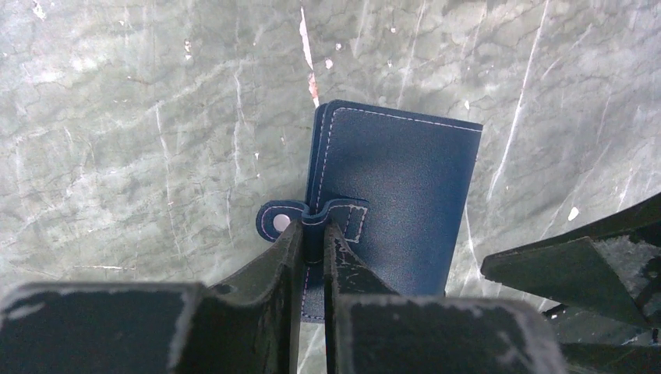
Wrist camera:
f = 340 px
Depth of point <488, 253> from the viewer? 214 millimeters.
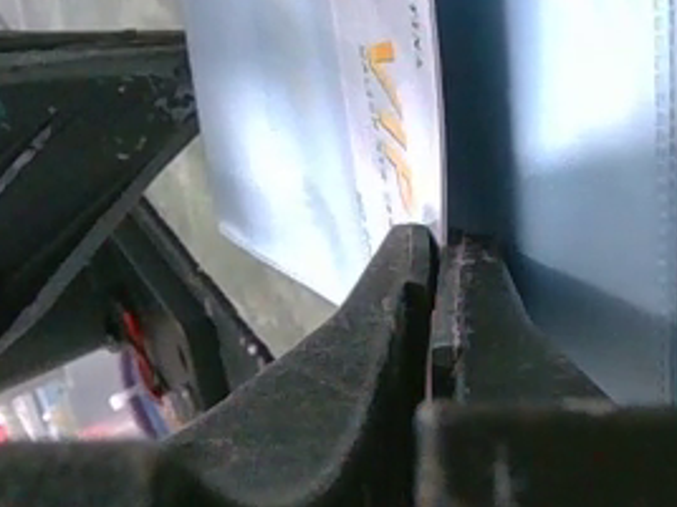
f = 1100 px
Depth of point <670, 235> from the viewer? 118 millimeters.
